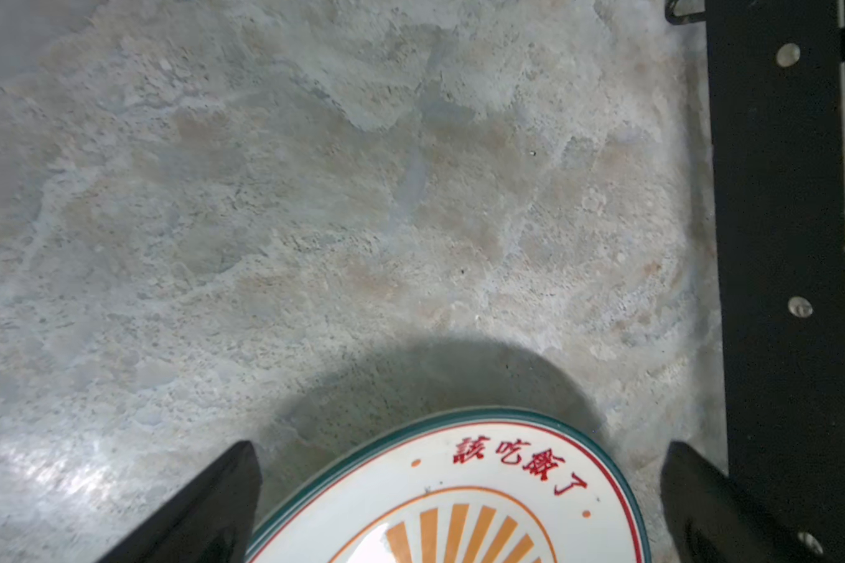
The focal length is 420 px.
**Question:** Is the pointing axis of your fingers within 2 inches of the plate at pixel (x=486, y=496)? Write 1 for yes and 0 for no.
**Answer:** 0

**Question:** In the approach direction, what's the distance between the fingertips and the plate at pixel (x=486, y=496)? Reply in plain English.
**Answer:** The axial distance from the jaws to the plate at pixel (x=486, y=496) is 1.7 inches.

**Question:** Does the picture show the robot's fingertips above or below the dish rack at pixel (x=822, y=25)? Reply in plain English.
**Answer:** The robot's fingertips appear below the dish rack at pixel (x=822, y=25) in the picture.

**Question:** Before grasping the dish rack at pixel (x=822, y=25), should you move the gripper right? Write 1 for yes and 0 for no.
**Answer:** 1

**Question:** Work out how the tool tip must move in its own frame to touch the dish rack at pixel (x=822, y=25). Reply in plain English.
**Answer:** The hand-frame displacement from the fingertips to the dish rack at pixel (x=822, y=25) is 5.4 inches to the right, 3.1 inches up and 4.2 inches forward.

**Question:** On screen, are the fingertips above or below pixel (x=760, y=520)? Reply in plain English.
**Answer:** In the image, the fingertips are above pixel (x=760, y=520).

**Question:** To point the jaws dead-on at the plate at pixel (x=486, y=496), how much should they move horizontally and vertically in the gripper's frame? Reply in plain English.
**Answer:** In the tool frame, pointing the fingers straight at the plate at pixel (x=486, y=496) calls for a shift of 0.5 inches to the right and 3.3 inches down.

